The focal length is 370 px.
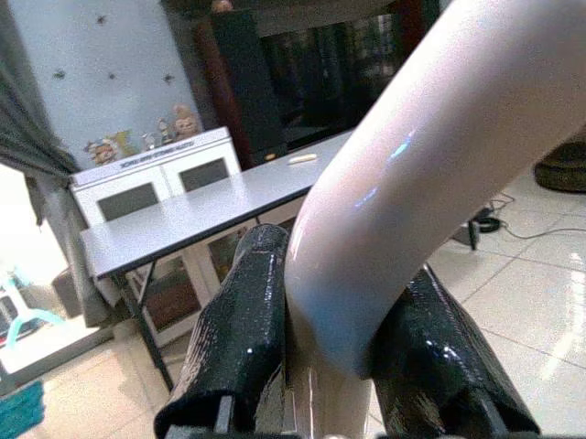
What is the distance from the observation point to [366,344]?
0.07 meters

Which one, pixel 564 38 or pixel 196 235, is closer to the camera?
pixel 564 38

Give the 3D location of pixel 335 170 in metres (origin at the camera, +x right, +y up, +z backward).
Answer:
(0.008, 0.008, -0.062)

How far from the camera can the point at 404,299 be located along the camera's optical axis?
0.06 meters

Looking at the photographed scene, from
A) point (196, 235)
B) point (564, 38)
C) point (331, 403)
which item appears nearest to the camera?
point (564, 38)

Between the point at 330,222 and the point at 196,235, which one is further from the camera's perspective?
the point at 196,235

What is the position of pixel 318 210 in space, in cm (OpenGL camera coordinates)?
(0.5, 0.1, -6.1)

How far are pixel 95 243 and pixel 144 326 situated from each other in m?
0.33

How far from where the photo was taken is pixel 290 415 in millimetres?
75

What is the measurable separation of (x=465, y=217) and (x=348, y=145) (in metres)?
0.02

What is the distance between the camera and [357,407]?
0.08 metres

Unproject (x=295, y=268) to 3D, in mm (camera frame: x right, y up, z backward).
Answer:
(1, -9, -64)

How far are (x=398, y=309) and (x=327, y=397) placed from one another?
0.03 m

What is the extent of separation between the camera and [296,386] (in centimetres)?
7.4

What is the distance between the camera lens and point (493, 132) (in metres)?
0.06

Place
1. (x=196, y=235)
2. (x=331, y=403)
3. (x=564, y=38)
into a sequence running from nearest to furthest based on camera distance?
(x=564, y=38)
(x=331, y=403)
(x=196, y=235)

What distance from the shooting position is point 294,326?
0.07m

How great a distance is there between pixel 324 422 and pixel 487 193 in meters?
0.06

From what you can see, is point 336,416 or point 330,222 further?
point 336,416

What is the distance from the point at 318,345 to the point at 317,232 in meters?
0.02

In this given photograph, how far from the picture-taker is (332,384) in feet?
0.24

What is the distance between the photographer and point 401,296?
64 millimetres
